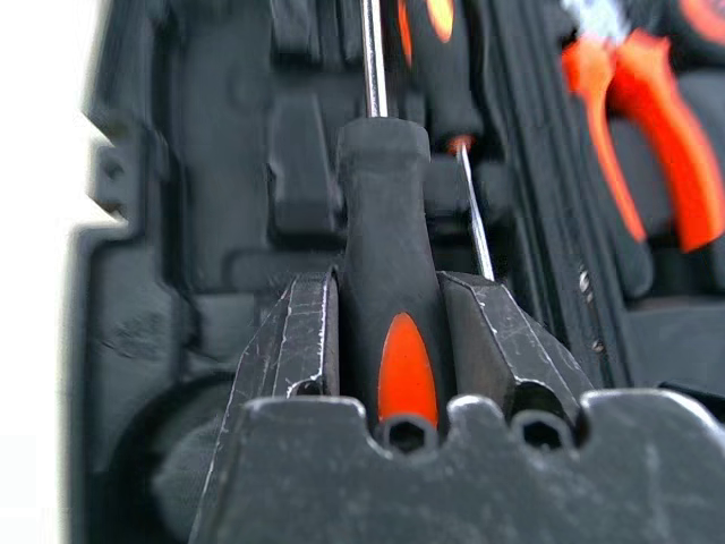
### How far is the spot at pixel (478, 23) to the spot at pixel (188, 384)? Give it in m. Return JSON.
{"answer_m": 0.164}

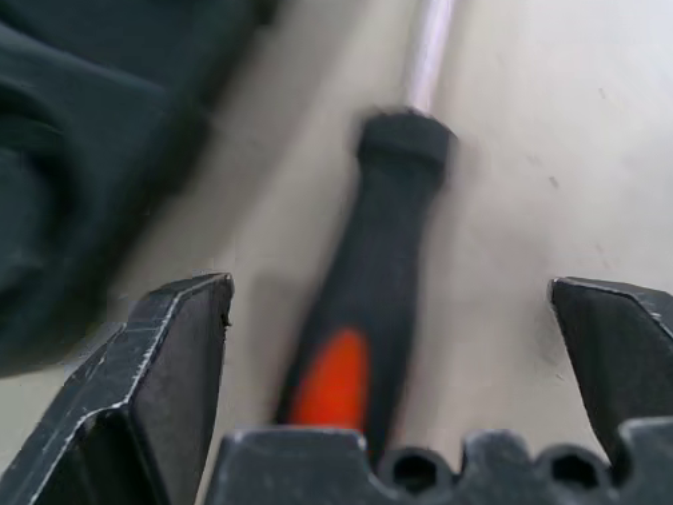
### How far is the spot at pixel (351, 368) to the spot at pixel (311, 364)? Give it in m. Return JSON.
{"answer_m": 0.008}

